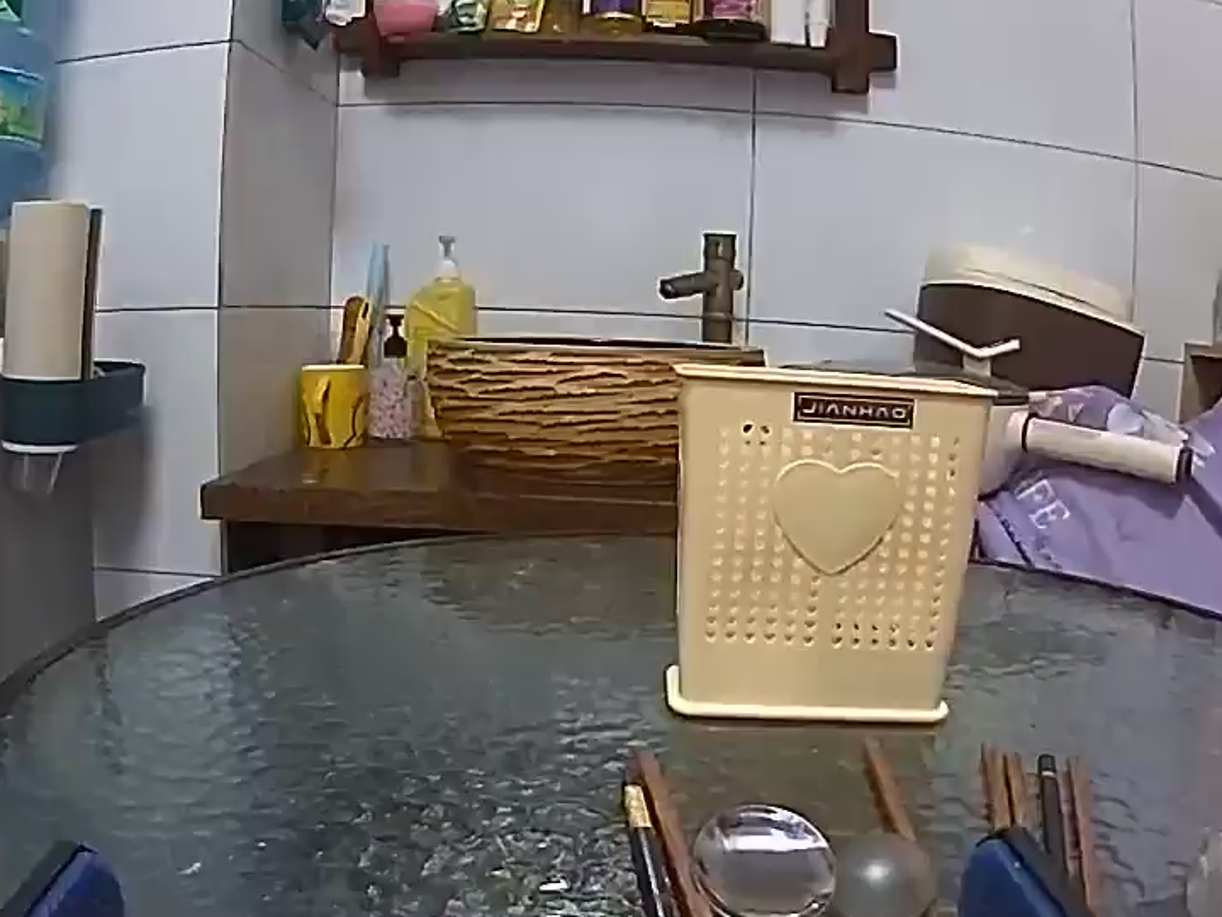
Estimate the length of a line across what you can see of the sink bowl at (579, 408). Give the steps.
Physical size ≈ 14.3 cm
Edges: (589, 478), (595, 339)
Size in pixels = √((595 − 589)² + (478 − 339)²) = 139 px
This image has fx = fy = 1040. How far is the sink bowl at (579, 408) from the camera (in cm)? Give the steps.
Distance = focal length × physical size ÷ size in pixels = 1040 × 14.3 ÷ 139 = 107.0 cm
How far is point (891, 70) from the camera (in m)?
1.33
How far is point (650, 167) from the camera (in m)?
1.39
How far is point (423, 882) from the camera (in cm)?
32.7
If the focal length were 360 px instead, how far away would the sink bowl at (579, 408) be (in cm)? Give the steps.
Distance = focal length × physical size ÷ size in pixels = 360 × 14.3 ÷ 139 = 37.0 cm
